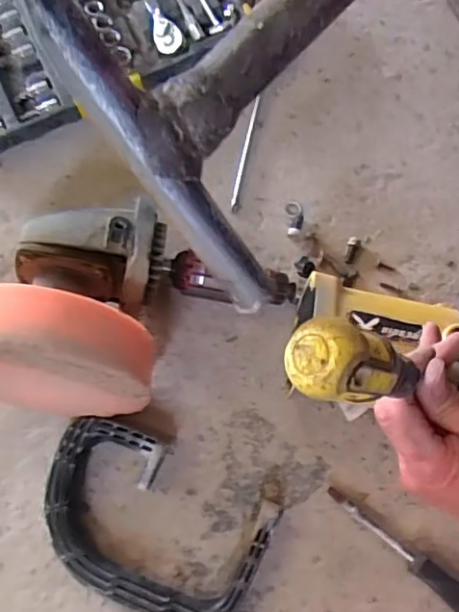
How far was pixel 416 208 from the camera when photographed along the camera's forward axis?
543 millimetres

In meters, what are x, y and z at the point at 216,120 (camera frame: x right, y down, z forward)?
(-0.004, -0.059, 0.200)

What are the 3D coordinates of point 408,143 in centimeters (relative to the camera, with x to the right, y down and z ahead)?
(17.0, -14.9, 56.2)

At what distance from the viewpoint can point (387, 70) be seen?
57.9 centimetres

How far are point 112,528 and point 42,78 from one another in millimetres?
405

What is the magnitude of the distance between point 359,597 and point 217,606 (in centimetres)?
11.3

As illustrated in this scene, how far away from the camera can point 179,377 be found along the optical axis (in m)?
0.501

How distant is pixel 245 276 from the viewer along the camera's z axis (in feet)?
0.756

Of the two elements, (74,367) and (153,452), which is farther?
(153,452)

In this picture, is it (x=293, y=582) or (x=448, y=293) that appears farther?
(x=448, y=293)

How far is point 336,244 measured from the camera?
1.765ft

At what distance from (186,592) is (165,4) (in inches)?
20.76

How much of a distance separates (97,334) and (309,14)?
239 mm

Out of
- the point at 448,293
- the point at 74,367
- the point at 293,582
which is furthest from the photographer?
the point at 448,293

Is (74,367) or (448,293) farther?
(448,293)

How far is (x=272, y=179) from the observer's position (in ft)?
1.819

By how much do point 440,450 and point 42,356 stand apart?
9.44 inches

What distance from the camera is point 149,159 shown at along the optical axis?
7.77 inches

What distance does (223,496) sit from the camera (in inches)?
18.32

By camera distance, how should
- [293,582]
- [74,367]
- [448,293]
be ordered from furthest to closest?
[448,293], [293,582], [74,367]

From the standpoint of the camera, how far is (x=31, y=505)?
46.8cm

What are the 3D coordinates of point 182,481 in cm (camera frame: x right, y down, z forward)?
(-3.8, 14.7, 47.0)

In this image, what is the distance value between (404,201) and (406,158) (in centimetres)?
4.3
